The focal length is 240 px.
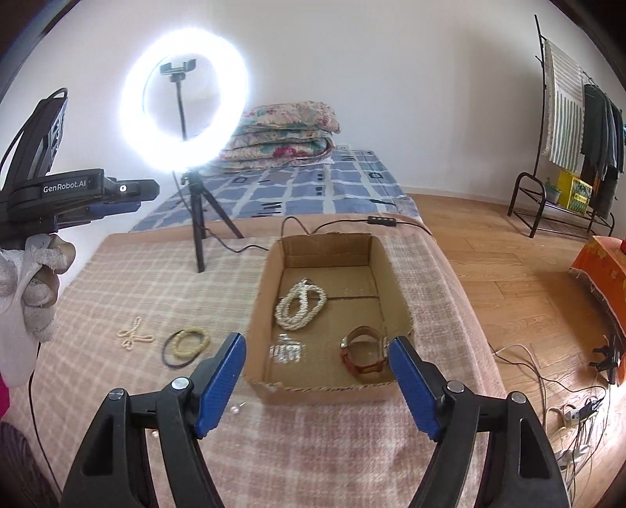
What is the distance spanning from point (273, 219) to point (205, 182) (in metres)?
0.674

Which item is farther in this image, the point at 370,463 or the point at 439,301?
the point at 439,301

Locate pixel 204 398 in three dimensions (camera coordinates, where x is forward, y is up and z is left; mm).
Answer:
(68, -43, 37)

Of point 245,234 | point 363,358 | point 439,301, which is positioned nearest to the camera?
point 363,358

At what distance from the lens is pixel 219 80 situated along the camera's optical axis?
0.264 meters

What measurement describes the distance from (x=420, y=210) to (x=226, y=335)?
1394 millimetres

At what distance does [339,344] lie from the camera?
29.6cm

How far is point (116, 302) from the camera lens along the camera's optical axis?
376mm

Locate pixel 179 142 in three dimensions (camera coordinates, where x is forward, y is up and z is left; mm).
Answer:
(344, 237, 247)

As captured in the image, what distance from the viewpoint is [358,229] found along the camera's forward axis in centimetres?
52.7

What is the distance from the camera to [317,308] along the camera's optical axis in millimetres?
337

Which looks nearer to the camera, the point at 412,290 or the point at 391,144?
the point at 412,290

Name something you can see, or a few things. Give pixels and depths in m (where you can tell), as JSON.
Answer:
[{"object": "watch", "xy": [364, 353], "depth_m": 0.280}, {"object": "bead bracelet", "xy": [191, 342]}, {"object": "box", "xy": [258, 313], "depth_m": 0.279}, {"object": "pearl necklace", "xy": [299, 306]}]

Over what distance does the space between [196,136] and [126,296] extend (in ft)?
1.138

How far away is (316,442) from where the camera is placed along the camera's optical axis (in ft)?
0.669

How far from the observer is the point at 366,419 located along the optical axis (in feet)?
0.718

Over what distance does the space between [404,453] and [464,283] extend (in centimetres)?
84.0

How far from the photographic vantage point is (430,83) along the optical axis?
1067mm
